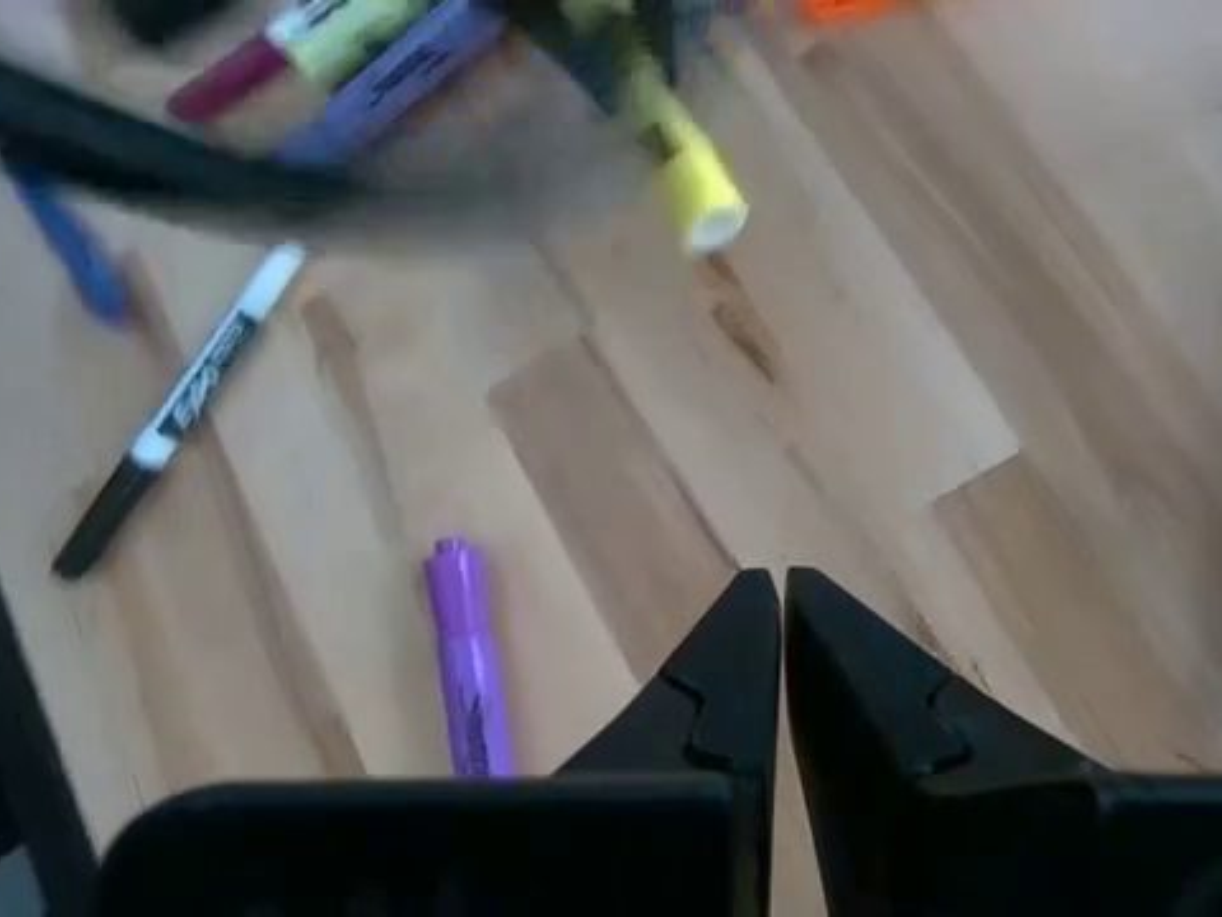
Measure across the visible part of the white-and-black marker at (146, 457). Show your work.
True size ~ 13.4 cm
Endpoints: (65, 577), (293, 245)
Size in pixels = sqrt((293 - 65)**2 + (577 - 245)**2) = 403 px
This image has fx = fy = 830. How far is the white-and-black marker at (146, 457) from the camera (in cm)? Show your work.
Distance from the camera = focal length * true size / size in pixels = 830 * 13.4 / 403 = 27.6 cm
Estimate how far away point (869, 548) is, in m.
0.240
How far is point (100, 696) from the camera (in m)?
0.270
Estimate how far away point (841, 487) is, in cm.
24.3
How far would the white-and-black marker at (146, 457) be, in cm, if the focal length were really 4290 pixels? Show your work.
Distance from the camera = focal length * true size / size in pixels = 4290 * 13.4 / 403 = 142.6 cm
